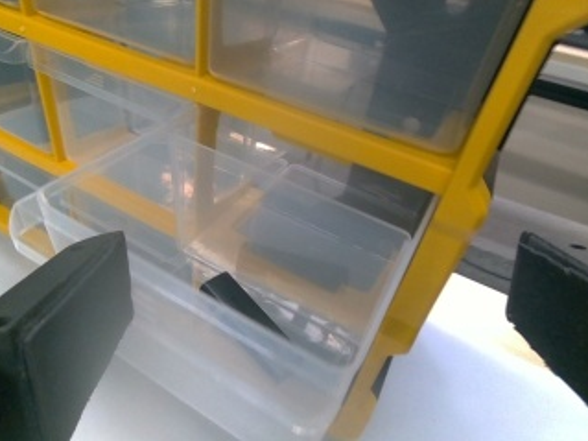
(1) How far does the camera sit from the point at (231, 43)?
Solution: About 17.3 centimeters from the camera.
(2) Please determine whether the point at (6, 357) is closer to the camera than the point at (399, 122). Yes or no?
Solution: yes
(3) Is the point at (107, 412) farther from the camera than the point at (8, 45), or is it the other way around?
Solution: the point at (107, 412)
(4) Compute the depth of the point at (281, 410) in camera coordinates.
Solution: Close to 11.0 centimeters.
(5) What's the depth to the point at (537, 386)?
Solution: The depth is 33.1 centimeters.
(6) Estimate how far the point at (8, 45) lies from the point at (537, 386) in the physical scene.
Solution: Roughly 45.0 centimeters in a straight line.
